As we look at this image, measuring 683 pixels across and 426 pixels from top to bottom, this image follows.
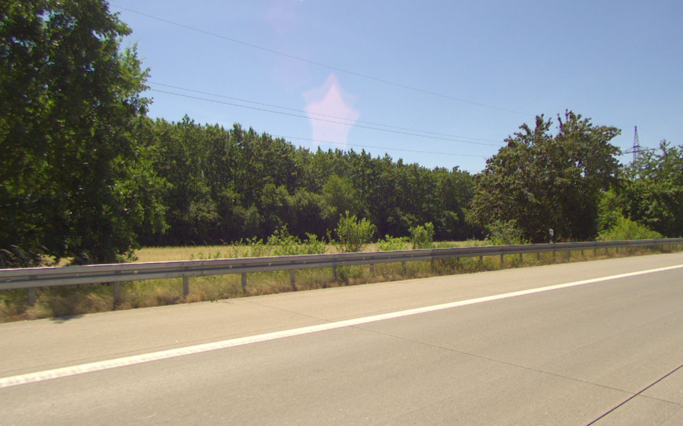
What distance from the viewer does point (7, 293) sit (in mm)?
7937

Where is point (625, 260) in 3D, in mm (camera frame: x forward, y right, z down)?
(19993, 11056, 1787)

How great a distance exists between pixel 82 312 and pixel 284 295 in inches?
142

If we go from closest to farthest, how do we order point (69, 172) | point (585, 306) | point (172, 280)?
1. point (585, 306)
2. point (172, 280)
3. point (69, 172)

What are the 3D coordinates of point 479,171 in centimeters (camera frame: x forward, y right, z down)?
(3525, 959, -275)

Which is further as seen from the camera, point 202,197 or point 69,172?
point 202,197

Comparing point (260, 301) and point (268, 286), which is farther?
point (268, 286)

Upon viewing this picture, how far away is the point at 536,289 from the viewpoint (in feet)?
36.1

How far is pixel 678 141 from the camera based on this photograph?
45.5 m

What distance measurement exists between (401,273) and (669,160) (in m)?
42.6

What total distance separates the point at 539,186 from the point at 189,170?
5789 cm

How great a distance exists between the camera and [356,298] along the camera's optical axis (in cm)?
944

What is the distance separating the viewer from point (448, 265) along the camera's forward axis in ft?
50.3

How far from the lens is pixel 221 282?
10.6 meters

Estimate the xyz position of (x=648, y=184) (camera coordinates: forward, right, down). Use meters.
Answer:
(44.32, 26.37, -2.34)

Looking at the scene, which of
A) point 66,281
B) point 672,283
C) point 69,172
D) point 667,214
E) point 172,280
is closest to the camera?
point 66,281

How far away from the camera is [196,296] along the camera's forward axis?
9150 millimetres

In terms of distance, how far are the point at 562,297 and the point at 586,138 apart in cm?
2555

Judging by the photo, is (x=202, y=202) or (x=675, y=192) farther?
(x=202, y=202)

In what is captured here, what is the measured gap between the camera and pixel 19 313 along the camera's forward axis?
7337 millimetres

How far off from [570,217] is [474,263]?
17736 millimetres

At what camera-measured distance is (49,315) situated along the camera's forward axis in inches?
291

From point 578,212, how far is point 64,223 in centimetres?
2780
